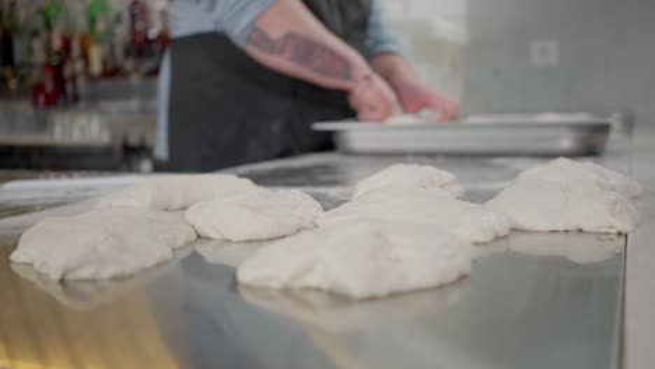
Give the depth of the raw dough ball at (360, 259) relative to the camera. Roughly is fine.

4 ft

